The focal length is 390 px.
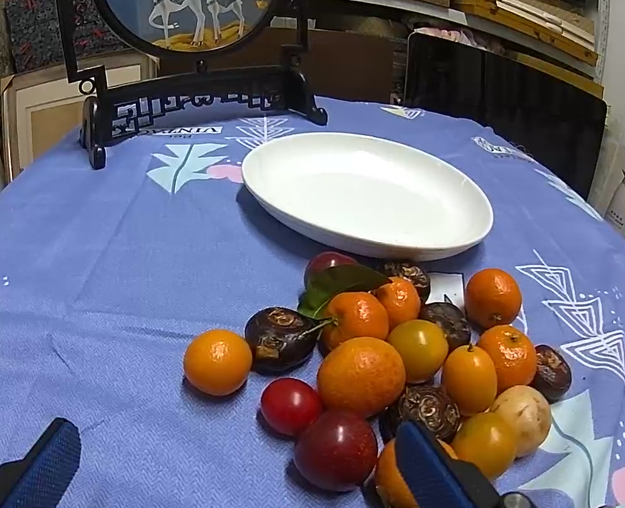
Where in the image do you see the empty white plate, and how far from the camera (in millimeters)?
(367, 200), 403 millimeters

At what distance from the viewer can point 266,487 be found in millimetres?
157

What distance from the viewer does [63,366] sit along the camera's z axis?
0.635 ft

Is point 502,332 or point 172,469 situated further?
point 502,332

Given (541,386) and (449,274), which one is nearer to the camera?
(541,386)

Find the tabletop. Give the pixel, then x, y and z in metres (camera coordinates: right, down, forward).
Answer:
(91,291), at (-0.164, 0.024, 0.254)

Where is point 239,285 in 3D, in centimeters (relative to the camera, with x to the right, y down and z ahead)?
(-5.3, 2.3, 27.9)

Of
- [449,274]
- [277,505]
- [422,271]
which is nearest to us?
[277,505]

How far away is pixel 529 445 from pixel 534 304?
167 millimetres

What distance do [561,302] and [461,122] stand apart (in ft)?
2.000

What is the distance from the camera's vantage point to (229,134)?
1.870 feet

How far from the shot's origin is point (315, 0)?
4.009 ft

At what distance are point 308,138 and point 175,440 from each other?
1.271 ft

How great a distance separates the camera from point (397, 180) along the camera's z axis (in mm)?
456

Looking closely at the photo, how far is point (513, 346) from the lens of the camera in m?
0.216

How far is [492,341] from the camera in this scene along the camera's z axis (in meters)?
0.221

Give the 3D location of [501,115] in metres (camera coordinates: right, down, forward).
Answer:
(0.759, -0.561, 1.330)

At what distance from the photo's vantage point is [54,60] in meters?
1.180

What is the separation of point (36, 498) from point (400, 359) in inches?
6.82

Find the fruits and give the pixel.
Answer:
(405, 367)
